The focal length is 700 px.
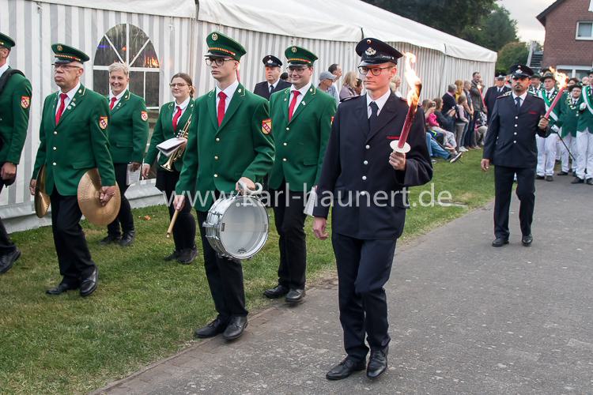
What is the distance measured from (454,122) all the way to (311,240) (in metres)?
11.3

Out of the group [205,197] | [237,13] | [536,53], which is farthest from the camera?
[536,53]

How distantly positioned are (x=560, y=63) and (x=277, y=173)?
2011 inches

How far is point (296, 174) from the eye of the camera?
6.03 m

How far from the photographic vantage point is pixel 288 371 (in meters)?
4.63

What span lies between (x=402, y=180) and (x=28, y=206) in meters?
5.47

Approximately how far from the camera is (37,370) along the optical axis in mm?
4477

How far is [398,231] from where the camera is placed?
4516mm

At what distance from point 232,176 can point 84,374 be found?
1.66 m

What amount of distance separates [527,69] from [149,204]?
5.38 metres

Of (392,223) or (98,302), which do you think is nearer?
(392,223)

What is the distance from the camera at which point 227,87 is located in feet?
16.5

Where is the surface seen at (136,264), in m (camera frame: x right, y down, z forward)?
(-1.61, 0.67, 7.08)

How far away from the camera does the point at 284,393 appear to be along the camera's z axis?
14.1 feet

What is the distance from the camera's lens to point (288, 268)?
6.20 meters

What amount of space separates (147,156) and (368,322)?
3908 mm

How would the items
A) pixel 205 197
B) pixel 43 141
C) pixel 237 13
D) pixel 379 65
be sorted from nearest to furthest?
pixel 379 65, pixel 205 197, pixel 43 141, pixel 237 13

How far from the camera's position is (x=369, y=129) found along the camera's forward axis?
442cm

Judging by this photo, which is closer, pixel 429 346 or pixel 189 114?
pixel 429 346

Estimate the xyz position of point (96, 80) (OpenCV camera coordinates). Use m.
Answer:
(-2.56, -1.49, 8.98)

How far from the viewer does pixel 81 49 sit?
28.3 ft

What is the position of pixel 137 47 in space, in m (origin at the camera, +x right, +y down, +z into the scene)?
(-2.14, -2.02, 9.49)

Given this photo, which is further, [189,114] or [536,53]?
[536,53]
